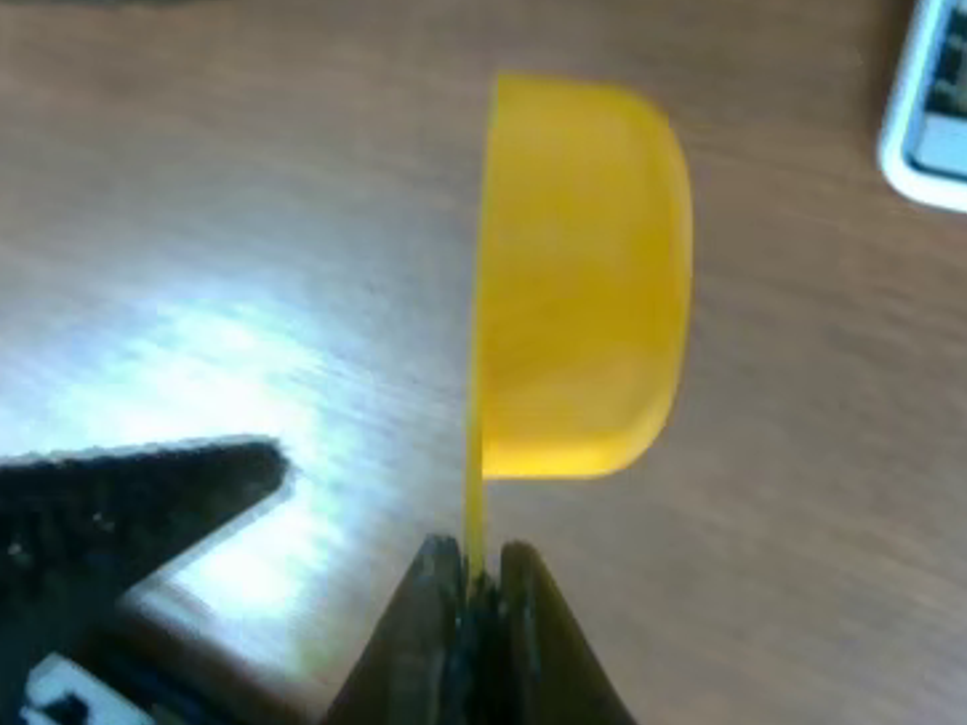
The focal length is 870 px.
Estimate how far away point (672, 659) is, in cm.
26.6
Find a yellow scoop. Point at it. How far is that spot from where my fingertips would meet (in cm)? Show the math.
Where the fingertips would meet: at (488, 583), depth: about 9.5 cm
Yellow scoop: at (584, 267), depth: about 10.7 cm
Forward = object depth - fingertip depth = 10.7 - 9.5 = 1.2 cm
Right of the fingertips: about 1.2 cm
Down from the fingertips: about -3.5 cm
Straight-line distance = sqrt(forward^2 + right^2 + down^2) = sqrt(1.2^2 + 1.2^2 + (-3.5)^2) = 3.9 cm
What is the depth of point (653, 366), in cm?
10.9
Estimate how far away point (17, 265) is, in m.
0.398
